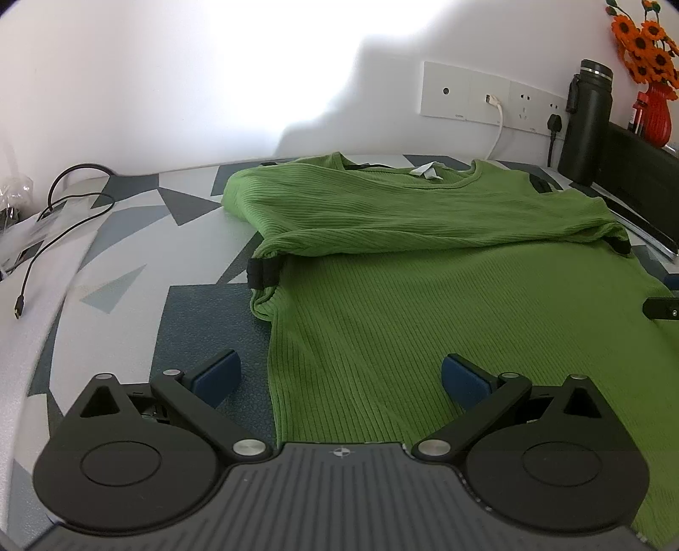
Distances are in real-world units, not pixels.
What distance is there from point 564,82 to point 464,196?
17.10 inches

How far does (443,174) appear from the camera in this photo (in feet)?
1.209

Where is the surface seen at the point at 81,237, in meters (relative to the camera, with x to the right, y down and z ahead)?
(-0.289, -0.049, 0.262)

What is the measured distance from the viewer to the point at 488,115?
0.441m

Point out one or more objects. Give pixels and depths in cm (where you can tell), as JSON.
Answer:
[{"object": "black cable", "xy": [55, 237]}, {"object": "table", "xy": [187, 318], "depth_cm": 18.0}, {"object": "wall", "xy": [169, 85], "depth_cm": 32.5}, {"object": "white sheet", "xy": [38, 271]}, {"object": "green ribbed shirt", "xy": [446, 322], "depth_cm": 17.7}]

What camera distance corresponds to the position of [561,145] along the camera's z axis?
483 mm

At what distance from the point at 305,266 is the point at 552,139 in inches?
22.88

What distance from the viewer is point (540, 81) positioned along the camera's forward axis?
405 millimetres

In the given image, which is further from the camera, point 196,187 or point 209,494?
point 196,187

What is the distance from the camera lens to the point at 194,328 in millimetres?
174

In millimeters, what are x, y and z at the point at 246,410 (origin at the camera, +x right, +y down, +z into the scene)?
(-44, 61, 135)

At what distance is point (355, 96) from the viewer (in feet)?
1.300

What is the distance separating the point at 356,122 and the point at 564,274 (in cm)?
34.6

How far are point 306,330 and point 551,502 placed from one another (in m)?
0.144

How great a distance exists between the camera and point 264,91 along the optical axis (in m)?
0.367

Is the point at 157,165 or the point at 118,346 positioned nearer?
the point at 118,346

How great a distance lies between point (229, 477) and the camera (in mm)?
50

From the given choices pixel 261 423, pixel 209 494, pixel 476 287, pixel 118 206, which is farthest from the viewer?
pixel 118 206
